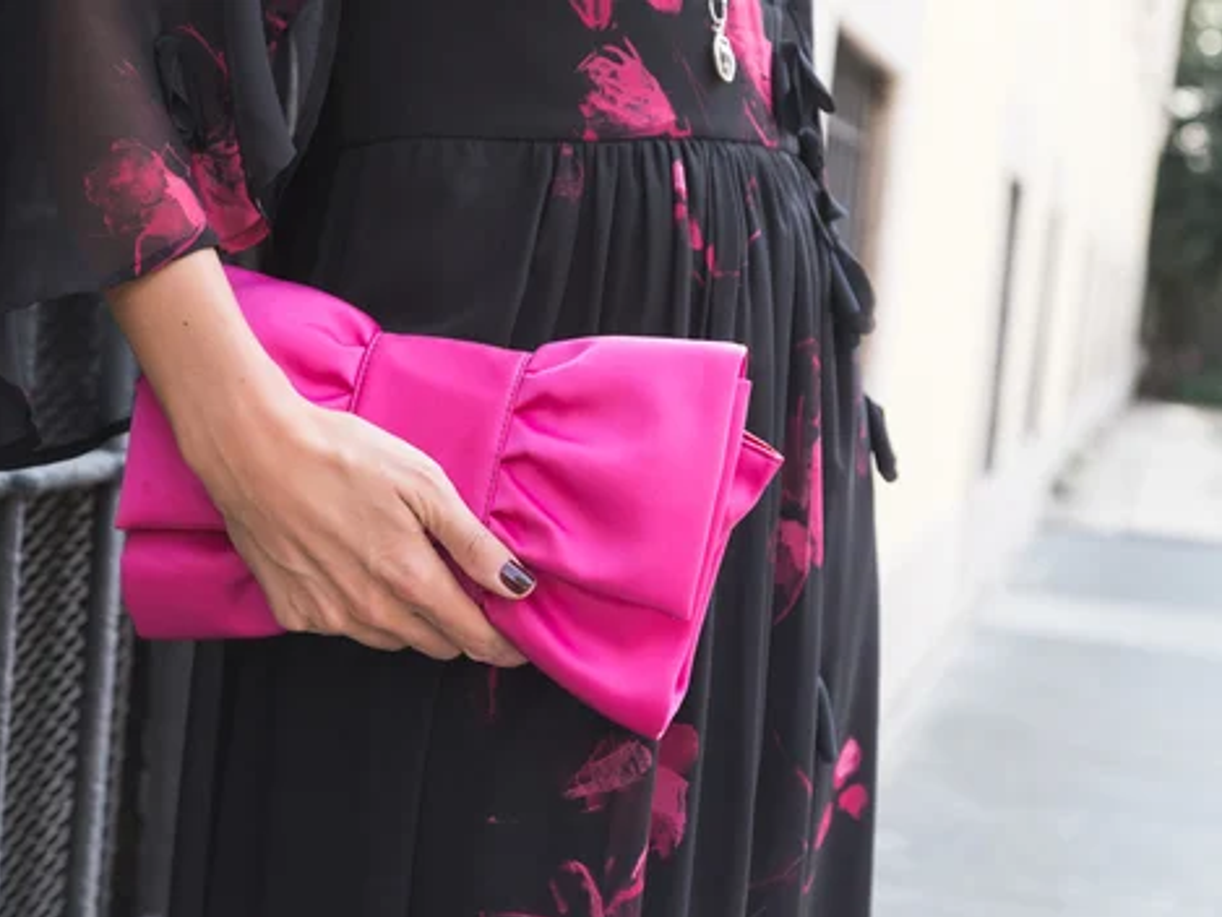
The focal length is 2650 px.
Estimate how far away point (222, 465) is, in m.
1.08
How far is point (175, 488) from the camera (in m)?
1.12
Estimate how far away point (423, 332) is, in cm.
116.2
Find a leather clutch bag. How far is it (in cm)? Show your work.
Pixel: (519, 462)
Edge pixels: (128, 457), (754, 504)
Apparent span = √((754 - 128)² + (504 - 457)²) = 628 px
Real span ≈ 26.0 cm
Distance from the camera = focal length · real span / apparent span = 2650 · 26.0 / 628 = 109.7 cm
